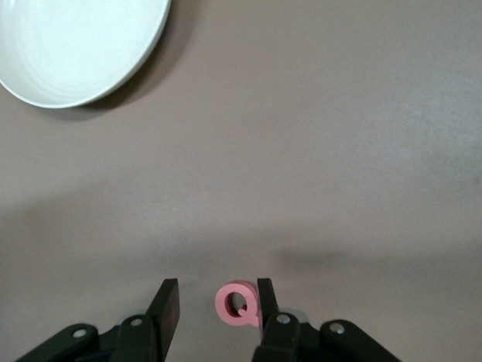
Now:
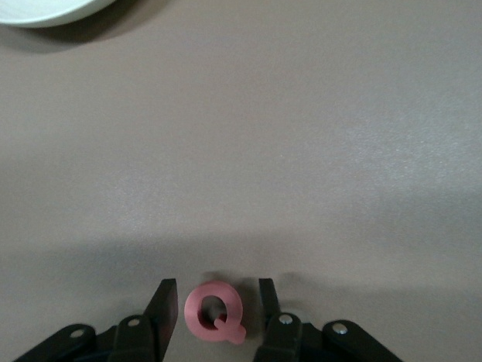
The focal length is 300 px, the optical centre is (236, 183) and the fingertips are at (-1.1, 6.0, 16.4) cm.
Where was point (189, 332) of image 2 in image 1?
[220, 320]
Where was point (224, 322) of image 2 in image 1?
[246, 311]
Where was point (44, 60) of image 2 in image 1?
[84, 125]
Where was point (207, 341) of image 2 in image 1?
[235, 326]
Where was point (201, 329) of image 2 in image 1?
[229, 316]
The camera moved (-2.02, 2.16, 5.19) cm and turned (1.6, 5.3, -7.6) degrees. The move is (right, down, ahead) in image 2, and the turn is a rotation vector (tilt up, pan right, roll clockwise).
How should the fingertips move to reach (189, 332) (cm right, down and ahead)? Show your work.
Match in image 1: (220, 320)
Lens distortion: small
Without the rotation = (220, 320) rotated by (-1.6, -5.3, 7.6) degrees = (173, 327)
Shift in x = 173 - 189 = -16 px
Pixels from centre = 173 - 236 = -63 px
Depth = (focal length * move right - pixels from centre * move ahead) / shift = (300 * (-2.02) - (-63) * 5.19) / (-16) = (-606 - (-326.97)) / (-16) = -279.03 / (-16) = 17.4 cm
Right of the camera = (x - centre x) * depth / focal length = (189 - 236) * 17.4 / 300 = -2.7 cm
Down from the camera = (y - centre y) * depth / focal length = (332 - 183) * 17.4 / 300 = 8.6 cm
Offset = (right, down, depth) - fingertips = (-2.7, 8.6, 17.4) - (-1.1, 6.0, 16.4) = (-1.6, 2.6, 1.0) cm
If I closed now, would that point be between the fingertips? no
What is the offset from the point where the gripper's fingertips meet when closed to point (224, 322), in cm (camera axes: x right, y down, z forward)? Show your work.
Match in image 1: (246, 311)
Lens distortion: small
Without the rotation = (246, 311) rotated by (-1.6, -5.3, 7.6) degrees = (200, 320)
Shift in x = 200 - 224 = -24 px
Pixels from centre = 200 - 236 = -36 px
Depth = (focal length * move right - pixels from centre * move ahead) / shift = (300 * (-2.02) - (-36) * 5.19) / (-24) = (-606 - (-186.84)) / (-24) = -419.16 / (-24) = 17.5 cm
Right of the camera = (x - centre x) * depth / focal length = (224 - 236) * 17.5 / 300 = -0.7 cm
Down from the camera = (y - centre y) * depth / focal length = (322 - 183) * 17.5 / 300 = 8.1 cm
Offset = (right, down, depth) - fingertips = (-0.7, 8.1, 17.5) - (-1.1, 6.0, 16.4) = (0.4, 2.1, 1.1) cm
If I closed now, would that point be between the fingertips? no
